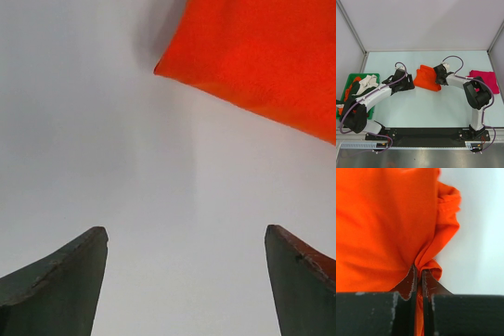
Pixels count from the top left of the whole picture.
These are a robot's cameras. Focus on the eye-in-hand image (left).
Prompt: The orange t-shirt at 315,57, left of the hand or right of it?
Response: right

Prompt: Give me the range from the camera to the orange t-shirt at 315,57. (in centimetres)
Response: 21.4

